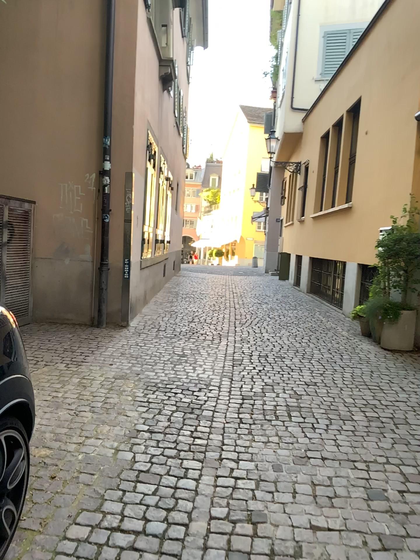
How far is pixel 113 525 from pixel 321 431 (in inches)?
65.5

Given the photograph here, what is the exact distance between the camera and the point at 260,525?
212 centimetres

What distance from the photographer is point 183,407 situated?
3557mm

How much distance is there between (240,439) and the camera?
3.02 meters

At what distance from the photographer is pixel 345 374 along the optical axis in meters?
4.63

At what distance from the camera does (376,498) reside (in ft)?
7.80

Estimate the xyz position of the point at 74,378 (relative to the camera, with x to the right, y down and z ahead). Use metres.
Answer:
(-1.16, 0.90, 4.00)

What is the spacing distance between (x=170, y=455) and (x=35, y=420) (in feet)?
3.22

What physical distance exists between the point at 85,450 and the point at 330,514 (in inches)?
54.7

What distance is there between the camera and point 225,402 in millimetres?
3717

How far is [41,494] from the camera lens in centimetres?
224

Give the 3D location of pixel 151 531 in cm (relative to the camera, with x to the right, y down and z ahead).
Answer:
(-25, 113, 204)

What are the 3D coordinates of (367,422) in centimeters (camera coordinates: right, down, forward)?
(116, 109, 341)

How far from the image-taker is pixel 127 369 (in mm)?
4445

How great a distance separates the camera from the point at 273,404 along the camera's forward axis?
12.1ft
